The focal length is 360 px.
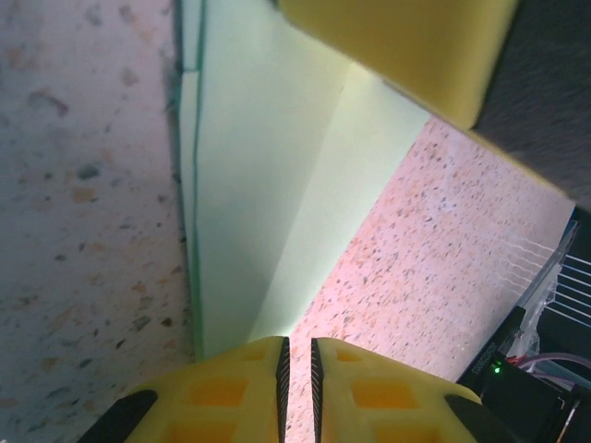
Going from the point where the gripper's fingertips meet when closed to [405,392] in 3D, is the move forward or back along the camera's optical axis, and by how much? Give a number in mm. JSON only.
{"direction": "back", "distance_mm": 28}

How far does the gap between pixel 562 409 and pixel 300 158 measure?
0.378 metres

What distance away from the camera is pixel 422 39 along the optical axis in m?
0.045

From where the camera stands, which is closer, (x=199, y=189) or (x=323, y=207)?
(x=199, y=189)

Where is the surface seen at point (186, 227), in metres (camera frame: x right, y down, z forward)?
(-0.021, 0.001, 0.070)

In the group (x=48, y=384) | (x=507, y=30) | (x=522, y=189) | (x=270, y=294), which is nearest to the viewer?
(x=507, y=30)

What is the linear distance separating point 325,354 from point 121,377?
0.138 ft

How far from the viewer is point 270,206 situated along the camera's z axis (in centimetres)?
8.4

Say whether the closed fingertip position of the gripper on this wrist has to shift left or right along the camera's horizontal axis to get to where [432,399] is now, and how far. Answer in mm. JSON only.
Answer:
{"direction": "right", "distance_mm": 22}

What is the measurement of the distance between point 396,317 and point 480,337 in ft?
0.722

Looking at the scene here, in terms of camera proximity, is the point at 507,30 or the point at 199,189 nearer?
the point at 507,30

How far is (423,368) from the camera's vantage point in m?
0.230

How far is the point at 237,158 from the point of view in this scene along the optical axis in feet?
0.238

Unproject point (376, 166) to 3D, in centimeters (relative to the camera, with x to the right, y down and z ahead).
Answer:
(2.4, -1.6, 10.6)

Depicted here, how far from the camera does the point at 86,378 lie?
0.066 meters

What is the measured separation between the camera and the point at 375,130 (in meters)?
0.100

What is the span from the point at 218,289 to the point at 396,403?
0.141 ft

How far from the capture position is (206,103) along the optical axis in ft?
0.207

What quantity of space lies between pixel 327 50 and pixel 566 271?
64.7cm

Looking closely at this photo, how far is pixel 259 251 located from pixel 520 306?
0.455 m

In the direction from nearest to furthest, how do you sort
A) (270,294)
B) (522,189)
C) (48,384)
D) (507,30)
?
(507,30)
(48,384)
(270,294)
(522,189)

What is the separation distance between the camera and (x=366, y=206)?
11.1 cm

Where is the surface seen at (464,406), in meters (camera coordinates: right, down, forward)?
(0.028, 0.031, 0.059)

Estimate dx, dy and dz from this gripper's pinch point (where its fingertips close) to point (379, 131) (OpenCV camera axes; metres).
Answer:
(0.023, -0.059, 0.008)

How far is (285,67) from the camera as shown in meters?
0.072

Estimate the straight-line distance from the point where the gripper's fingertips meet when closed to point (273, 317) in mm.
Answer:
12

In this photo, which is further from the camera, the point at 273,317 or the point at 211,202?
the point at 273,317
